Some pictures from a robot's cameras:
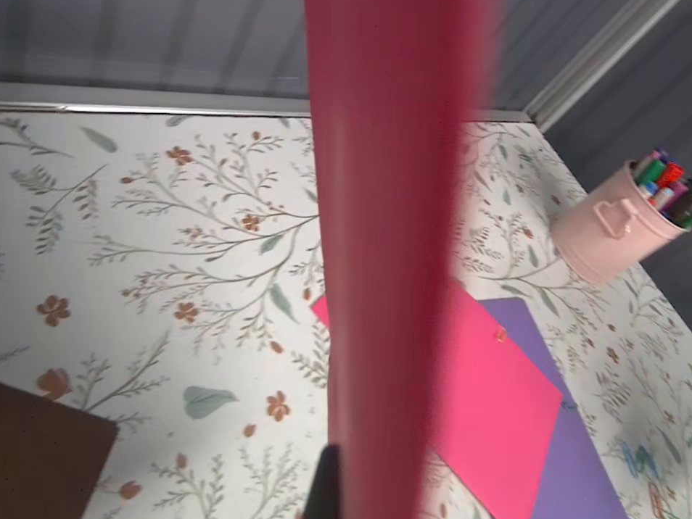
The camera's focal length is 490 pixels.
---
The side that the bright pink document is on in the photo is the right.
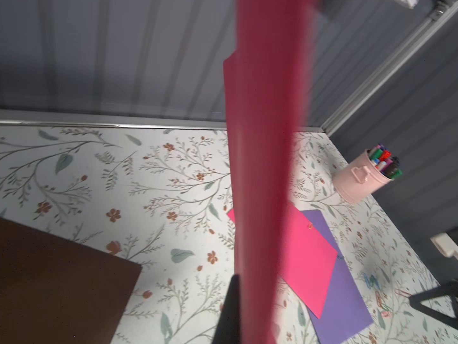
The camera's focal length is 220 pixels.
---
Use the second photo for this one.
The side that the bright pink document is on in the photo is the right.
